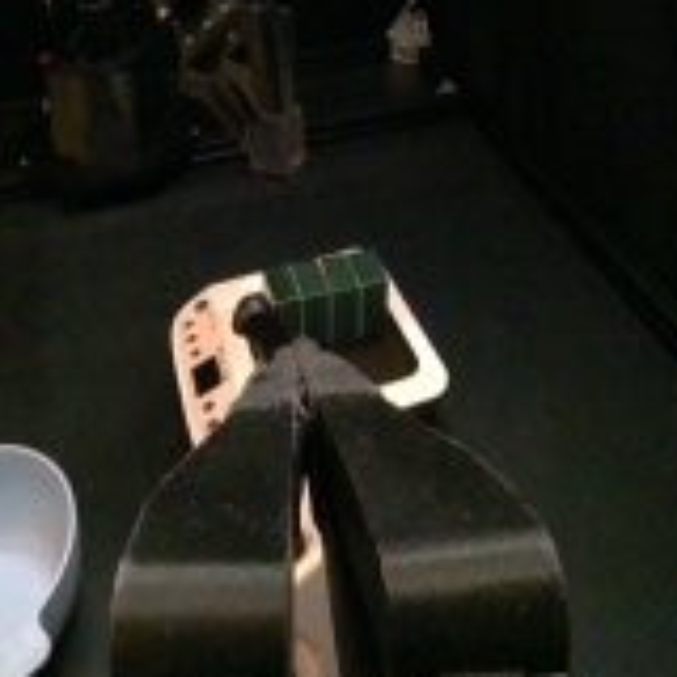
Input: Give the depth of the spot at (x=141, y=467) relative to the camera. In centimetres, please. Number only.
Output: 50.3
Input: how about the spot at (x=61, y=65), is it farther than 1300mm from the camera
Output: No
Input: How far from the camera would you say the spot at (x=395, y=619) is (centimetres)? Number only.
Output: 6.3
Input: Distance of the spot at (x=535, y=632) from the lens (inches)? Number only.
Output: 2.6
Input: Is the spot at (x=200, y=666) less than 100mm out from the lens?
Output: Yes
